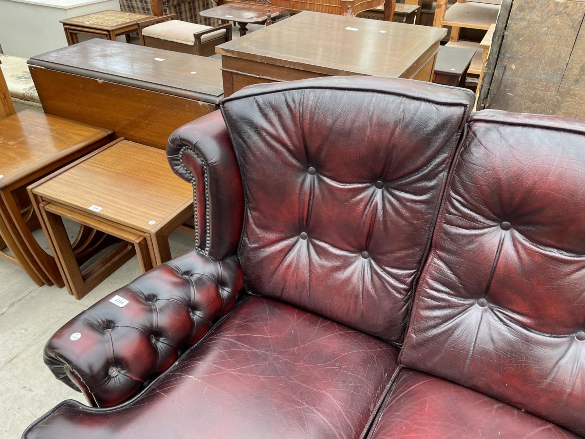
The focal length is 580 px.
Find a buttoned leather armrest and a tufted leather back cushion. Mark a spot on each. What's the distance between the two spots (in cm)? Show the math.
Buttoned leather armrest: pixel (143, 328), depth ≈ 129.1 cm
Tufted leather back cushion: pixel (344, 191), depth ≈ 133.4 cm
Difference across the image ≈ 54.6 cm
Depth difference = 133.4 − 129.1 = 4.3 cm
Total distance = √(difference across the image² + depth difference²) = √(54.6² + 4.3²) = 54.8 cm
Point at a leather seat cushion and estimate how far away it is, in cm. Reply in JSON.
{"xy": [180, 31], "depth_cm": 313.0}
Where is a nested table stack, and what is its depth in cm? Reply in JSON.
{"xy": [113, 210], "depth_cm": 169.9}
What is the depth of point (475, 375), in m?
1.269
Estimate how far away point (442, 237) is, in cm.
127.2
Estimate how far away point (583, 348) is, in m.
1.197
